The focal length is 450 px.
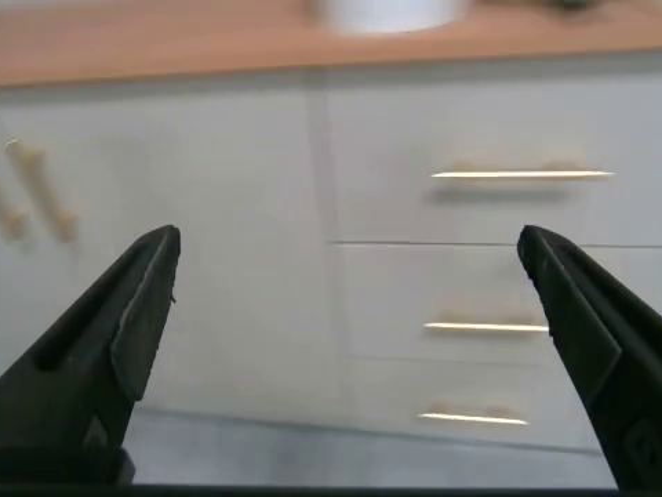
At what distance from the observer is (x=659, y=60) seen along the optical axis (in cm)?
40.0

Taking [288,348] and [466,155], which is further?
[288,348]

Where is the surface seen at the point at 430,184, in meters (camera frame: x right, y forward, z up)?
(0.109, 0.500, 0.071)

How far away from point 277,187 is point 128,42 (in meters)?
0.228

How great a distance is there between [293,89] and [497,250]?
11.86 inches

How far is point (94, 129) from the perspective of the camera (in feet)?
1.670

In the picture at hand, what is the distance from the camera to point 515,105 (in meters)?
0.437

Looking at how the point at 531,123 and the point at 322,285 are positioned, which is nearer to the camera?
the point at 531,123

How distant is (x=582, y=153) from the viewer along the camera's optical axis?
0.460m

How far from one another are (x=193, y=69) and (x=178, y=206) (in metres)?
0.184

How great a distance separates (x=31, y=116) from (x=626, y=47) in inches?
23.92

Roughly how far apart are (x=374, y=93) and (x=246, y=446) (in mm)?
769

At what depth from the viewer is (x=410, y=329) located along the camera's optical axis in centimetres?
64.6

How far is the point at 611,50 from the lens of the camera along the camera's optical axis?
38.6 cm

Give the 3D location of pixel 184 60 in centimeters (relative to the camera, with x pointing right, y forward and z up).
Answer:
(-14.4, 43.6, 18.4)

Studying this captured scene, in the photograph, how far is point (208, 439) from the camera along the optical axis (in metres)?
0.944

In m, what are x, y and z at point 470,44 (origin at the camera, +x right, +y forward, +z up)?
(0.121, 0.393, 0.176)

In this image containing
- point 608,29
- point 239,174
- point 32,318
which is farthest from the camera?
point 32,318

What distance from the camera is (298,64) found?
42.3cm

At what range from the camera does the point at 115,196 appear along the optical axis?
0.570 metres

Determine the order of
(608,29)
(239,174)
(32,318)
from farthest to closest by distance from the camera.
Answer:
(32,318), (239,174), (608,29)

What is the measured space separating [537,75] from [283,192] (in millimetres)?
286
